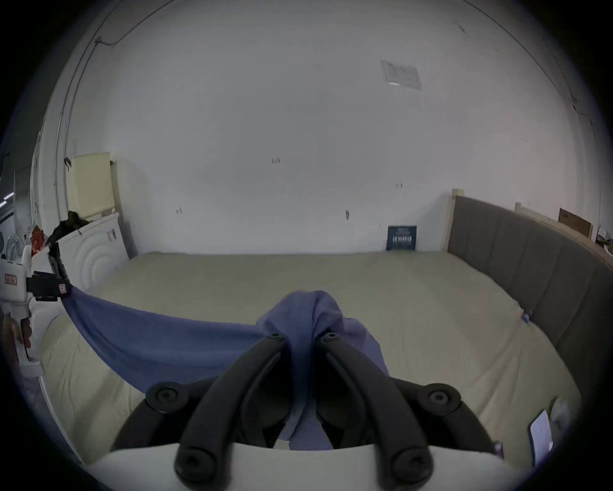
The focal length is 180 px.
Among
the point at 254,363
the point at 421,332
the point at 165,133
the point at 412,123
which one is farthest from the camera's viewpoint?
the point at 165,133

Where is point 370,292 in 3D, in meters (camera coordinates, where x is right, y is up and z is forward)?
(0.210, -0.151, 0.557)

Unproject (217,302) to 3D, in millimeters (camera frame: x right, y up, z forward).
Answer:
(-293, -188, 536)

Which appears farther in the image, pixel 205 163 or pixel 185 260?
pixel 185 260

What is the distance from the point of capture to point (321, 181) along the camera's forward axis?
83.3 cm

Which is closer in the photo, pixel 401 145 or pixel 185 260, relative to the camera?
pixel 401 145

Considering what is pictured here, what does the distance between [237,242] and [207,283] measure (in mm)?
360

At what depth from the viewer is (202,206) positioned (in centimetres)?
90.8

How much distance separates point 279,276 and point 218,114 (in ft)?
2.920

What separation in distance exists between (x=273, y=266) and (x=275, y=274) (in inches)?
3.14

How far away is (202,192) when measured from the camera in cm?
87.9

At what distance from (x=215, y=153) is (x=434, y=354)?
1177mm

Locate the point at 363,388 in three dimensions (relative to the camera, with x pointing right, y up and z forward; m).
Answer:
(0.020, -0.050, 0.048)

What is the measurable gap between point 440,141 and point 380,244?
681 millimetres

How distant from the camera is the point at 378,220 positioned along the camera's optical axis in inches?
34.71

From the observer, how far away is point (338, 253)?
3.146ft

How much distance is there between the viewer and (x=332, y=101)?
2.241ft

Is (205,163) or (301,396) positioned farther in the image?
(205,163)

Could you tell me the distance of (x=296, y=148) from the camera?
0.781 metres

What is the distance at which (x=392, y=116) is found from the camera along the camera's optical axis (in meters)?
0.684

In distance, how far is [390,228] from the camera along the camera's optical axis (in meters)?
0.891

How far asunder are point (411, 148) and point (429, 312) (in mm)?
772

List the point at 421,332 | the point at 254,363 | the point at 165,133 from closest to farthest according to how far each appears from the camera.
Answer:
the point at 254,363 → the point at 421,332 → the point at 165,133
